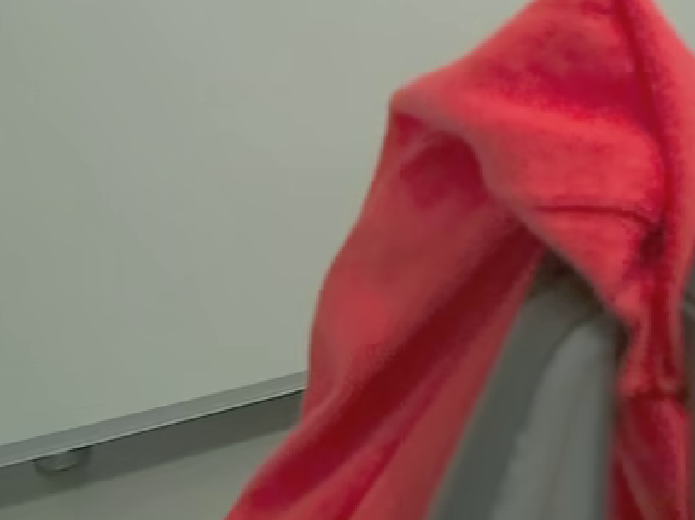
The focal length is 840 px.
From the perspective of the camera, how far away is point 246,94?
1.992ft

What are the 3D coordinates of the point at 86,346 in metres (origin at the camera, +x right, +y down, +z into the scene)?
(-0.174, 0.056, 0.683)

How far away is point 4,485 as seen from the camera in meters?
0.786

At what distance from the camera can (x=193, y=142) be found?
2.022ft

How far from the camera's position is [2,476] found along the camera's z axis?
2.605ft

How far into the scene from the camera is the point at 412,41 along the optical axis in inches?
24.46

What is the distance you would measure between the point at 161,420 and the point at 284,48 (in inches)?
12.48

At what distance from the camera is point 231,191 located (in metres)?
0.648

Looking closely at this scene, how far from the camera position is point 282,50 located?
0.594 metres

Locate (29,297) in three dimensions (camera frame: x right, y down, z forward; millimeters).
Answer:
(-200, 20, 647)

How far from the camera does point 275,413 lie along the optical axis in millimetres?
840

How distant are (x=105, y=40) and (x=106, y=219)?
0.127 meters

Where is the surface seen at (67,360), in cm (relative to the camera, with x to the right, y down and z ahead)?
(-18.6, 6.5, 68.6)

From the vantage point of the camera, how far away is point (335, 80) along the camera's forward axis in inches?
24.46
